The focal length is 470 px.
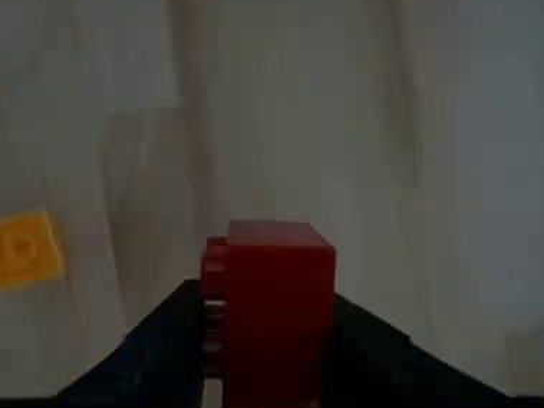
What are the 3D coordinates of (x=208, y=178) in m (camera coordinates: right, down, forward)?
(-0.034, -0.013, 0.250)

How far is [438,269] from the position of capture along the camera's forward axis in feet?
0.961

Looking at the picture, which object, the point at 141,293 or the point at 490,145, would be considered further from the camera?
the point at 490,145

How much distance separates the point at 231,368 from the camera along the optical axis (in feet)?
0.273

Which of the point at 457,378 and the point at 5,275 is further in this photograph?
the point at 5,275

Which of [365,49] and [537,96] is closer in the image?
[365,49]

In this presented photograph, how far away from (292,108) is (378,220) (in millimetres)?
82

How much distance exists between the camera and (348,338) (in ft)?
0.254

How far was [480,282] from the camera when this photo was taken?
0.302m

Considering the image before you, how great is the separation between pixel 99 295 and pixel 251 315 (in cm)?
17.5

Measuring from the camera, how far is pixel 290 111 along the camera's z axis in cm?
26.4

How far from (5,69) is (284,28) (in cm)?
14.9

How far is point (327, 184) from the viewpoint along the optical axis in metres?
0.271

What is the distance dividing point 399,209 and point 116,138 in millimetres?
166

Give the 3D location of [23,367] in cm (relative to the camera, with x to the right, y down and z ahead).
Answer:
(-12.6, 8.3, 22.0)

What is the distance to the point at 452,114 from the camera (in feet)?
0.970

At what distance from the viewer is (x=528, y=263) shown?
31.3cm
